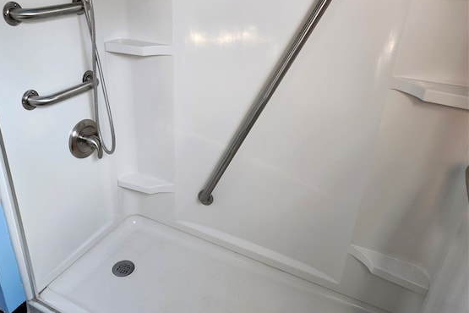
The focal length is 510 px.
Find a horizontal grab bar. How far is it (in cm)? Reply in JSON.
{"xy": [40, 13], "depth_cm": 177.8}
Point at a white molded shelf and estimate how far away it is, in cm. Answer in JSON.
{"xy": [392, 269], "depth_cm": 198.9}
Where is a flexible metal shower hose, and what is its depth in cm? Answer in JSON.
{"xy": [95, 61], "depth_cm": 203.6}
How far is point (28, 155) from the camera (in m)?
1.953
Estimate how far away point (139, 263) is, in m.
2.384
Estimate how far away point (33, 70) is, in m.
1.885
